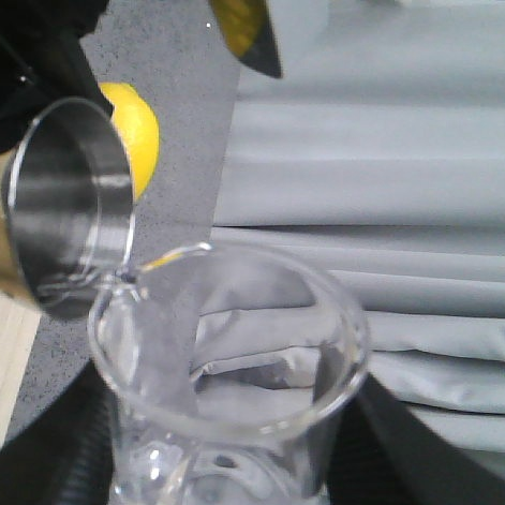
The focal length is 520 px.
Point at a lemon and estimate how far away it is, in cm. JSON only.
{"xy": [133, 118], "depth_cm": 30.0}
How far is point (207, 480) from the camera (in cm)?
9.5
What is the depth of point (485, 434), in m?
0.511
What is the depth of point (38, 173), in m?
0.117
